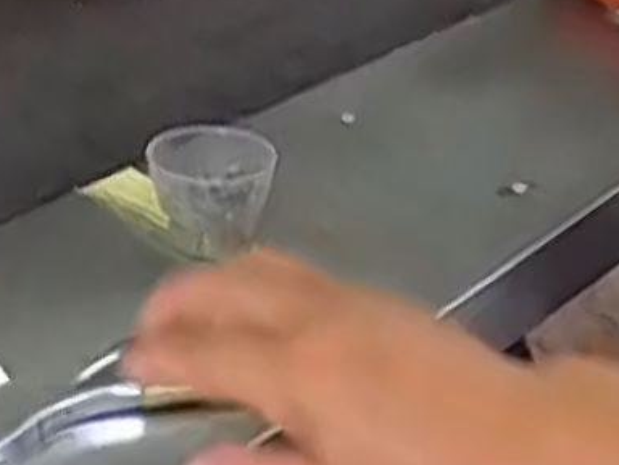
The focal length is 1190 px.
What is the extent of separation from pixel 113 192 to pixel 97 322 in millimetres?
142

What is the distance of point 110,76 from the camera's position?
891 mm

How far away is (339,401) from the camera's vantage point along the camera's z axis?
36.9 cm

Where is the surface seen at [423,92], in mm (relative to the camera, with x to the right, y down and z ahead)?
(90, -108, 941)

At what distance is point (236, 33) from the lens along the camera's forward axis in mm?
1048

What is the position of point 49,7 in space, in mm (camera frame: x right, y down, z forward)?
(-204, -175, 983)

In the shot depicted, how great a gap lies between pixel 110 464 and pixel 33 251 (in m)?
0.16

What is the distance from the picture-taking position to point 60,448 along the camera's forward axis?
0.50 meters

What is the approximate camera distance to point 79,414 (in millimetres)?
502

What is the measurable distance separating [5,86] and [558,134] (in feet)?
1.35

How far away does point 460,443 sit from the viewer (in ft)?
1.21

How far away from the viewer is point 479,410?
37.6 cm

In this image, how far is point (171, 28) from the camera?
3.242 ft

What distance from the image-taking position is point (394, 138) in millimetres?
950

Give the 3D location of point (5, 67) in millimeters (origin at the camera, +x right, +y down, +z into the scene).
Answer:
(-216, -116, 888)
